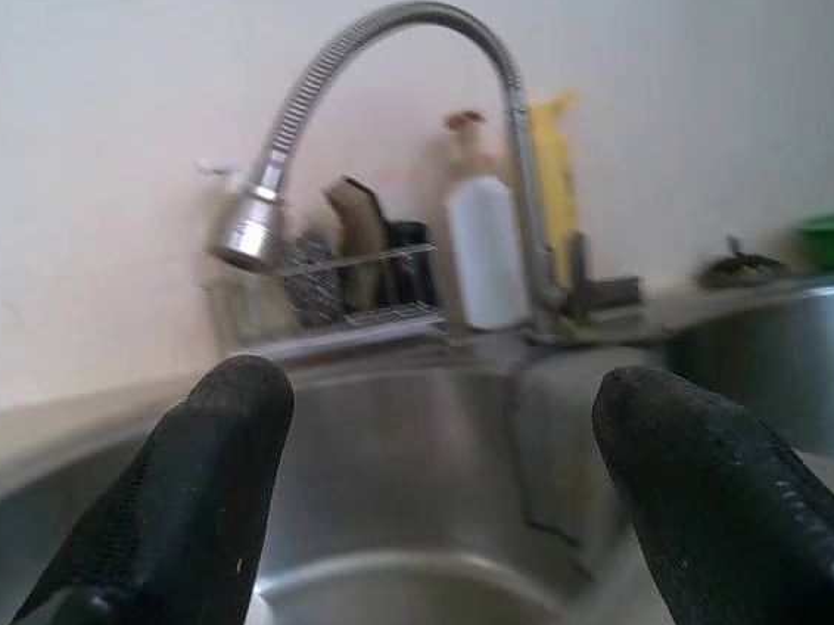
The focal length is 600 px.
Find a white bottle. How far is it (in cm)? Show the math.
Pixel: (485, 242)
Endpoints: (465, 110), (498, 329)
Apparent size = sqrt((498 - 465)**2 + (329 - 110)**2) = 221 px
True size ~ 19.1 cm
Depth = focal length * true size / apparent size = 600 * 19.1 / 221 = 51.9 cm
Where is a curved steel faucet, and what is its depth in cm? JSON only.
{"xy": [246, 238], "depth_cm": 31.7}
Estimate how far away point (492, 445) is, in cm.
43.9
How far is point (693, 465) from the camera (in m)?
0.073
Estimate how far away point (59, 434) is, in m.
0.465
